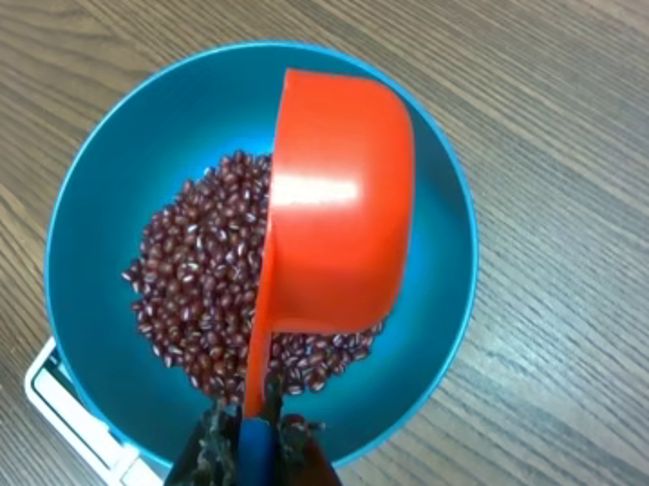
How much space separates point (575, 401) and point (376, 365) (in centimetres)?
10.5

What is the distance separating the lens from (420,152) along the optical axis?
0.763 ft

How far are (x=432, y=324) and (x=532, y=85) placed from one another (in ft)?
0.524

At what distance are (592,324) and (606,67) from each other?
135mm

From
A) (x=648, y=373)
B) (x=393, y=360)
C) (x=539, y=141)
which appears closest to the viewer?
(x=393, y=360)

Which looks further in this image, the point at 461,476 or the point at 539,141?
the point at 539,141

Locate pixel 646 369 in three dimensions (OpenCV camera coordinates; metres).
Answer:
(0.150, 0.059, 0.291)

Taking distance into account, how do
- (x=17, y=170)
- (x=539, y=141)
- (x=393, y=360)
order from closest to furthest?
(x=393, y=360) < (x=539, y=141) < (x=17, y=170)

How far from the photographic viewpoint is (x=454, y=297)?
0.219 meters

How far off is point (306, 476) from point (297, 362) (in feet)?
0.639

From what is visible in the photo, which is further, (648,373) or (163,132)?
(648,373)

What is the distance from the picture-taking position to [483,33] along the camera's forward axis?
33.2 centimetres

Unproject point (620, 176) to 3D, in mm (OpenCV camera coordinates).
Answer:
(148, -34, 309)

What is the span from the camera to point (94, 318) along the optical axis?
245mm

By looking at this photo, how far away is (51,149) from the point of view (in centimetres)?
35.3

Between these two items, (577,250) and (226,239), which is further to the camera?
(577,250)

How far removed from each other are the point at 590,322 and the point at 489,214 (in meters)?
0.071

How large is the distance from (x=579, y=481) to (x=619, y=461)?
2.0cm

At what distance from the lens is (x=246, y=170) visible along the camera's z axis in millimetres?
281

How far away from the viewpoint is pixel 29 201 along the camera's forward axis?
0.349 meters

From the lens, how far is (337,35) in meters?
0.343

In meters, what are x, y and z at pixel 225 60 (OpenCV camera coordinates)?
(-0.041, -0.076, 0.238)

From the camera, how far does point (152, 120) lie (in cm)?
25.1
